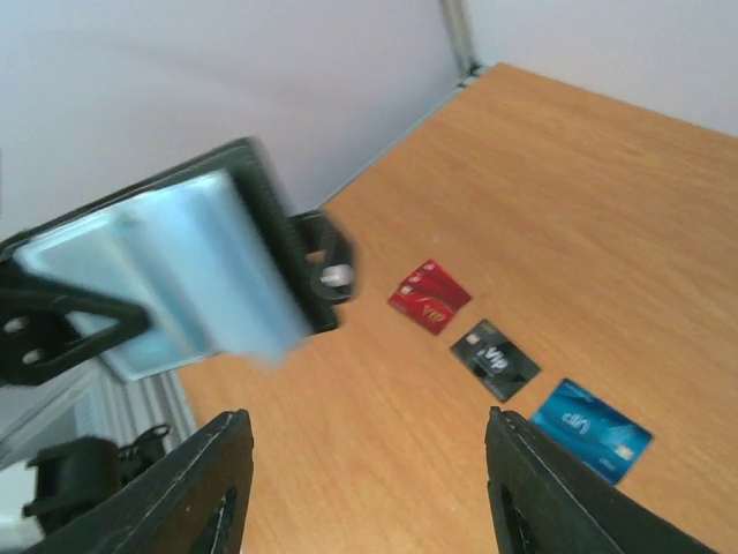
1. Is the gripper's right side, from the camera's view, the side facing the blue card located at column 574, row 418?
Yes
2. In the camera's view, shifting the gripper which way, right or left, would narrow the sideways gap to the black card located at column 501, row 366?
Right
